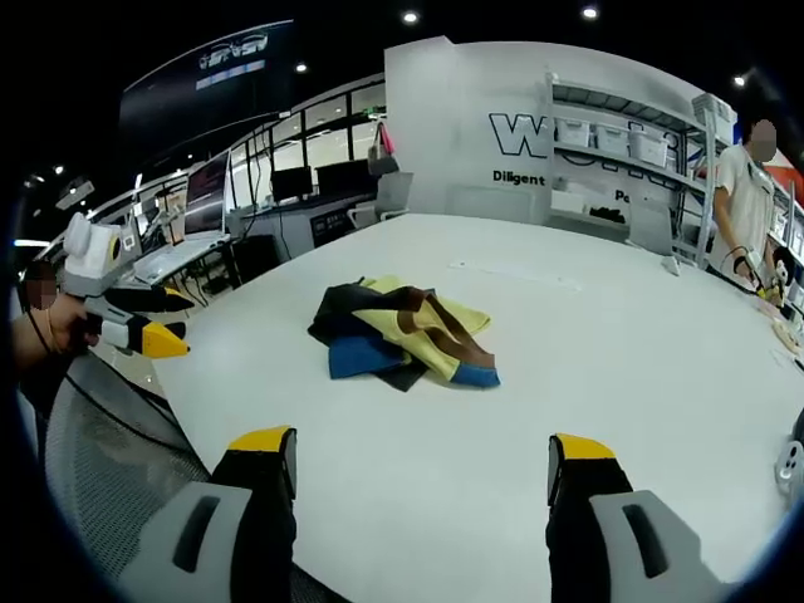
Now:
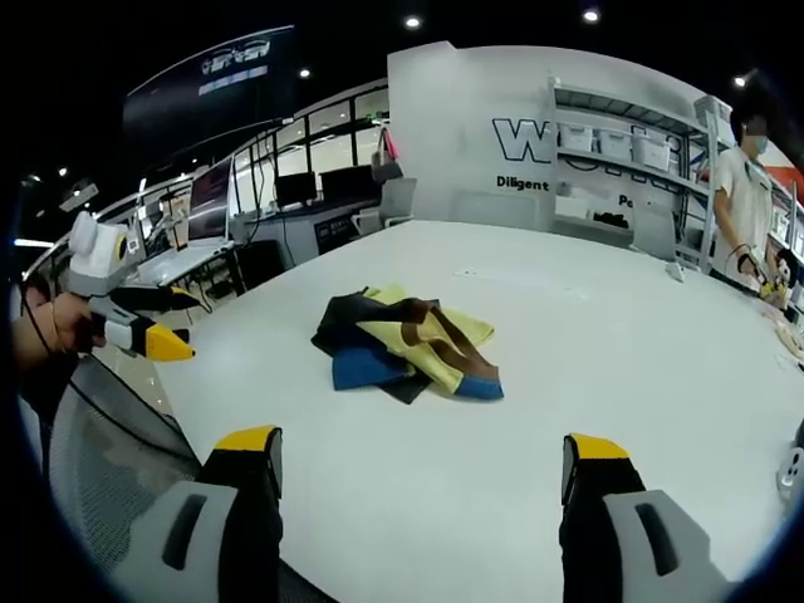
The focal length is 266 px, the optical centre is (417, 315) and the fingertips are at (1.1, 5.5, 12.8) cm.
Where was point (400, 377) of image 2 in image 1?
[396, 365]
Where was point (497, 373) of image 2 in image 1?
[493, 360]
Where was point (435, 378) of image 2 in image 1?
[431, 366]
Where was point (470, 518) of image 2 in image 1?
[466, 506]
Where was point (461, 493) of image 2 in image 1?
[458, 481]
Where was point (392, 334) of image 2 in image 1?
[388, 322]
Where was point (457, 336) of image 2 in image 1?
[453, 324]
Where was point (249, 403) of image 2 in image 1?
[245, 396]
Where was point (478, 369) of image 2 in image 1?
[473, 357]
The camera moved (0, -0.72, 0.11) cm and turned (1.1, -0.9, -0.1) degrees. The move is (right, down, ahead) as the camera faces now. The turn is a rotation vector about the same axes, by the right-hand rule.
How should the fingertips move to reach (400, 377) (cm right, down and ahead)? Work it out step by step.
In image 1: (396, 365)
Lens distortion: small
With the camera's turn undone = (396, 365) rotated by (-1.1, 0.9, 0.1) degrees = (400, 370)
Parallax in y = 370 − 377 = -7 px, too small to triangulate
Depth by eye ≈ 30.1 cm
Right of the camera ≈ -2.0 cm
Down from the camera ≈ 7.2 cm
Offset = (right, down, depth) − fingertips = (-2.0, 7.2, 30.1) − (1.1, 5.5, 12.8) = (-3.1, 1.7, 17.3) cm
Would the fingertips close on that exact spot? no
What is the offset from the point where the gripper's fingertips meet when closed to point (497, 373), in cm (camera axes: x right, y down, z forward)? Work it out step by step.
In image 1: (493, 360)
Lens distortion: small
With the camera's turn undone = (493, 360) rotated by (-1.1, 0.9, 0.1) degrees = (498, 366)
Parallax in y = 366 − 373 = -7 px, too small to triangulate
Depth by eye ≈ 29.3 cm
Right of the camera ≈ 9.2 cm
Down from the camera ≈ 6.7 cm
Offset = (right, down, depth) − fingertips = (9.2, 6.7, 29.3) − (1.1, 5.5, 12.8) = (8.1, 1.2, 16.5) cm
Would the fingertips close on that exact spot? no
